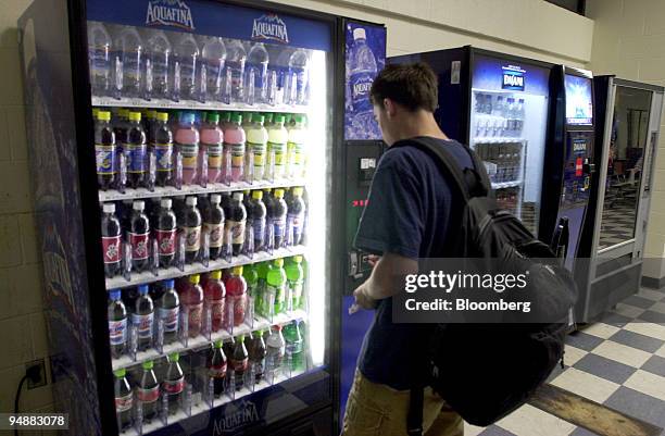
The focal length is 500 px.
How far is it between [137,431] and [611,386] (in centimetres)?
295

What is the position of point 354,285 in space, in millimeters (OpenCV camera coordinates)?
(108, 328, 2420)

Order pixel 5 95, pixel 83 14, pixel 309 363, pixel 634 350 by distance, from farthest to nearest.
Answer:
1. pixel 634 350
2. pixel 309 363
3. pixel 5 95
4. pixel 83 14

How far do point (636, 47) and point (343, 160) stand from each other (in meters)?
4.78

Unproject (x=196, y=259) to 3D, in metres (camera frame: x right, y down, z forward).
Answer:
(-0.58, 0.18, 2.12)

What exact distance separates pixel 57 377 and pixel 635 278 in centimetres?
478

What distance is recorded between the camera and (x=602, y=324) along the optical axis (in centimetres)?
436

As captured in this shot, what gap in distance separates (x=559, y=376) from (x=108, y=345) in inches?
117

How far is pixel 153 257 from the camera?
200cm

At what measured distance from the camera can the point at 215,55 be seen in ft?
6.99

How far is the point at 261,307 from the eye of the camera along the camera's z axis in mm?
2420

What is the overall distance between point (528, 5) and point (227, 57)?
386 centimetres

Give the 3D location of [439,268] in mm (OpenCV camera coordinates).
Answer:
(360, 168, 1674)

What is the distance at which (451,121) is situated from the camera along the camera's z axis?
9.42 feet

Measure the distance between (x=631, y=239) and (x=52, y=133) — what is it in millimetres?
4727

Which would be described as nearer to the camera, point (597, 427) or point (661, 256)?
point (597, 427)

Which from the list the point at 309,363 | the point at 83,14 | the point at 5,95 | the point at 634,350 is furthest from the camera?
the point at 634,350

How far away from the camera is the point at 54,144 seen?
1.79 m

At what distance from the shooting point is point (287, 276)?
247 centimetres

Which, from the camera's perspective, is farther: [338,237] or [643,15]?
[643,15]

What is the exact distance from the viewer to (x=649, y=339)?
4.03 meters

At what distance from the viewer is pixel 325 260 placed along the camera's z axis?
2.34 meters

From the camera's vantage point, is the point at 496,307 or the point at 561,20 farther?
the point at 561,20
